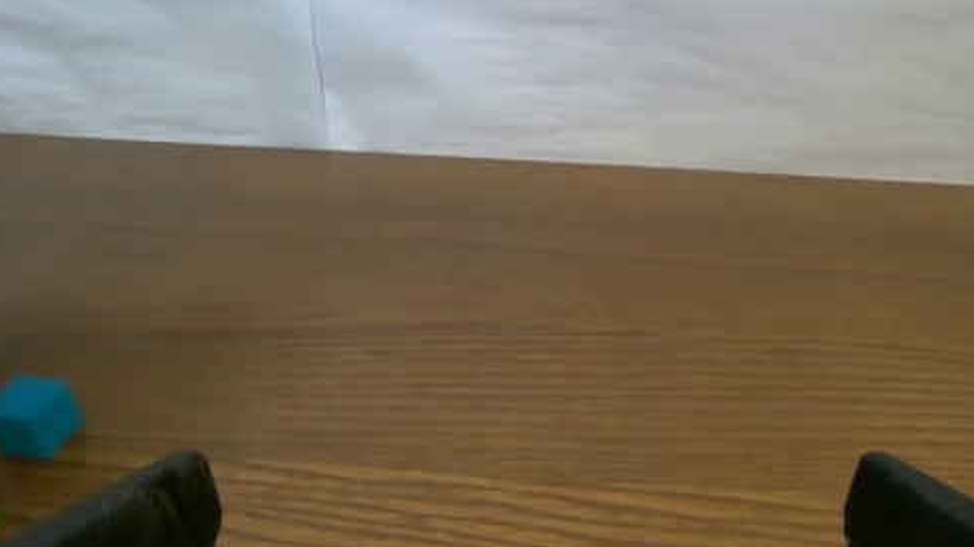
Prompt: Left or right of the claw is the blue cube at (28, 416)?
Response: left

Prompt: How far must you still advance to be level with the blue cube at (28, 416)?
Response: 6.3 in

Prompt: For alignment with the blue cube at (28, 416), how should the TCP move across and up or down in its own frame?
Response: left by 9.4 in; down by 4.9 in

